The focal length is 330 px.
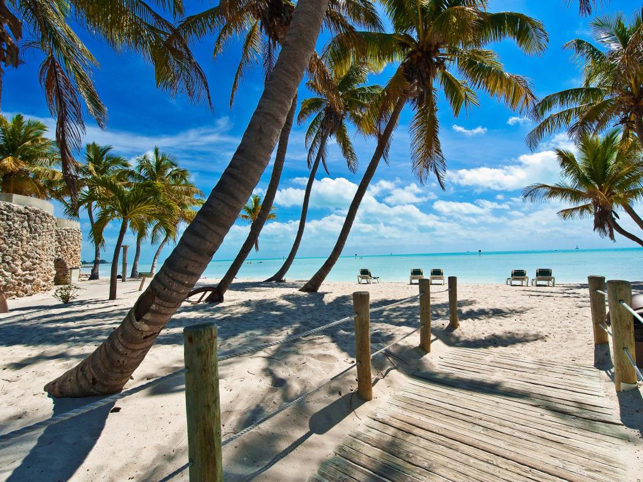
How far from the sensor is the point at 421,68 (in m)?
9.08

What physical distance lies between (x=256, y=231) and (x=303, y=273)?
33.7 m

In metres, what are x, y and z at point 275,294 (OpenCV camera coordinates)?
(-1.36, 1.58, 9.79)

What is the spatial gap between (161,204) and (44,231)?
5.45 meters

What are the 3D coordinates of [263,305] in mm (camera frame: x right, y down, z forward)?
(-1354, 1515, 7730)

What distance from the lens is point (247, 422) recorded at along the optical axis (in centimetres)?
270

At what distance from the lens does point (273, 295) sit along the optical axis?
964cm

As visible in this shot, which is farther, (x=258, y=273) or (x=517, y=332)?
(x=258, y=273)

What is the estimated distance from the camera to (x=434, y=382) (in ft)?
12.4

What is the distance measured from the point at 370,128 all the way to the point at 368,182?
7.08ft

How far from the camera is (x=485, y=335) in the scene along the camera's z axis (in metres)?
5.69

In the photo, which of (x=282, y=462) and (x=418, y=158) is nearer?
(x=282, y=462)

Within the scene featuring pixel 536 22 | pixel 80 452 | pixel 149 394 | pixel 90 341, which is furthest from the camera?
pixel 536 22

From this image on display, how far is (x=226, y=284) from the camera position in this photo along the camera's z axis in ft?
28.1

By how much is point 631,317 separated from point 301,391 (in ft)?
10.6

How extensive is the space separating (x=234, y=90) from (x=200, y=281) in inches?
470

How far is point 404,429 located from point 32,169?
2221 centimetres

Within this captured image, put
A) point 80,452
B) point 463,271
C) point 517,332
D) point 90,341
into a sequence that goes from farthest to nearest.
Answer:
1. point 463,271
2. point 517,332
3. point 90,341
4. point 80,452

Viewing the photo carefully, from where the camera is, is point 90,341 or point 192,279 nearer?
point 192,279

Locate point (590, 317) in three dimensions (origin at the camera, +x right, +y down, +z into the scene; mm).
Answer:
(5219, 1492, 6434)

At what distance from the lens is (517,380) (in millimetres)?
3770

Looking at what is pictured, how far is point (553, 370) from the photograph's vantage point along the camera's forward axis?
157 inches

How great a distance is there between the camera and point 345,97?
549 inches
